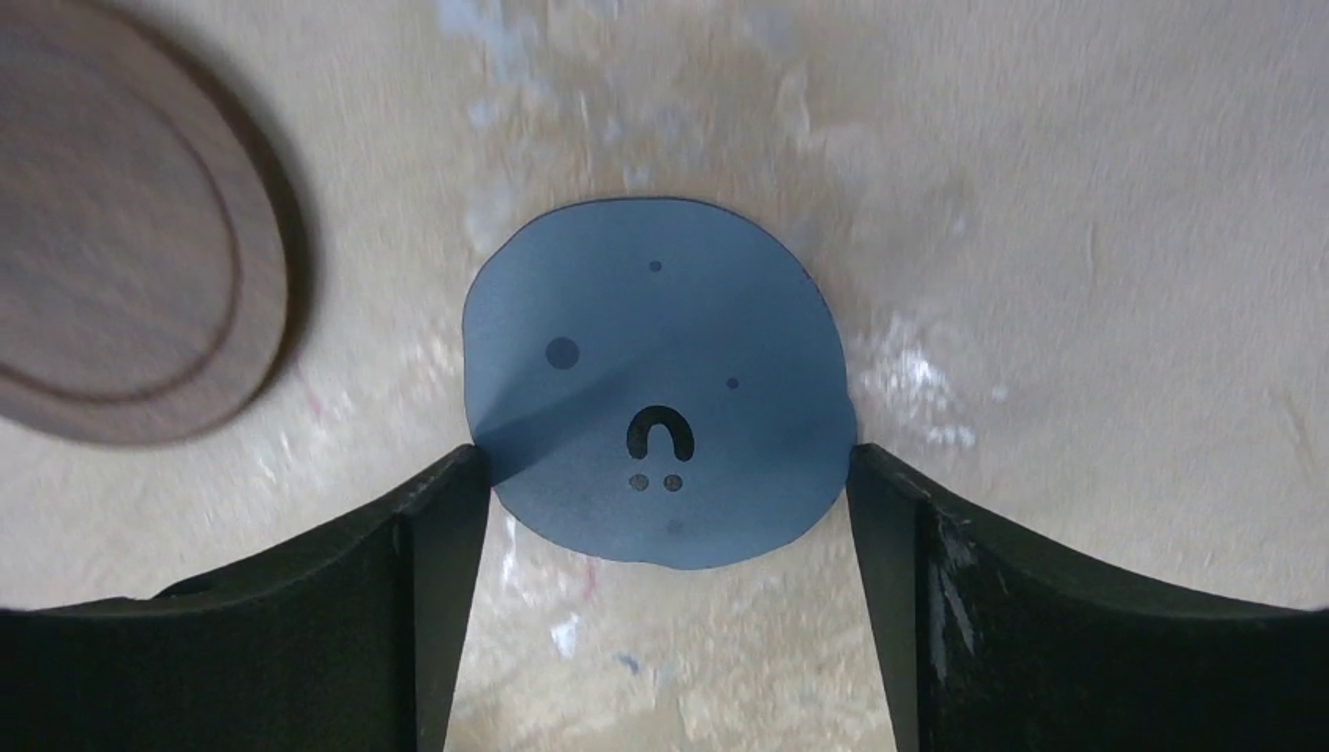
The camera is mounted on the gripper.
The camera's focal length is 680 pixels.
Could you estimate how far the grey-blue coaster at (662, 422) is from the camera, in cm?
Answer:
About 14.6 centimetres.
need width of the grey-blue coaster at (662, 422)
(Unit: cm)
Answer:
About 8.0 centimetres.
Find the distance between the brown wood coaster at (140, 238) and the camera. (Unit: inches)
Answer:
About 5.1 inches.
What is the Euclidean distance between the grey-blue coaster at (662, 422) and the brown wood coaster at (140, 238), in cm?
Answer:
About 10.9 centimetres.
